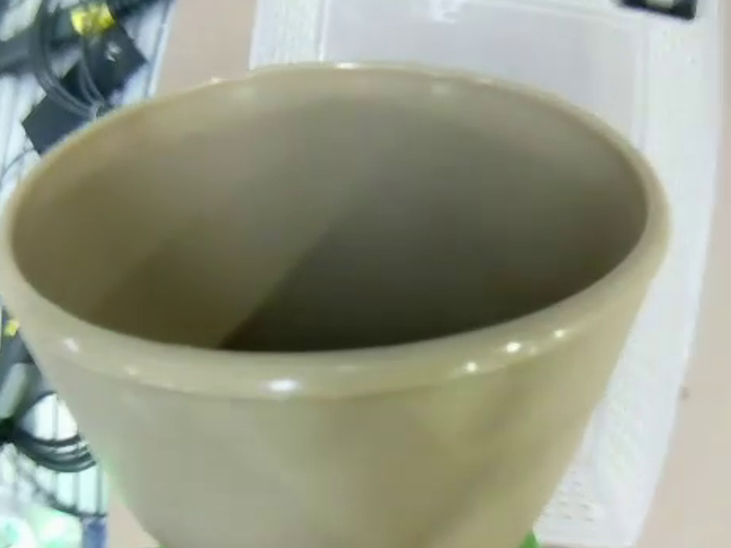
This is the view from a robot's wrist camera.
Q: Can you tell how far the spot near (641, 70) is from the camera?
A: 12 inches
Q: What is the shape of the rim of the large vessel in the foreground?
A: The rim is round and appears as an oval from this angle.
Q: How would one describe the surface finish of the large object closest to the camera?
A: The surface is smooth and glossy, with small bright reflections along its edge.
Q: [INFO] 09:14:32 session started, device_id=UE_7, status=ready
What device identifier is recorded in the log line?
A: The recorded device identifier is UE_7.
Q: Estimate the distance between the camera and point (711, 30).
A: 12 inches
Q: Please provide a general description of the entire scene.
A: A beige, open-topped vessel dominates the foreground and is viewed from above at an angle. Behind it lies a pale, whitish panel or sheet on a light pinkish-tan surface. Dark cables and other equipment are visible along the left side, and the background is blurry.
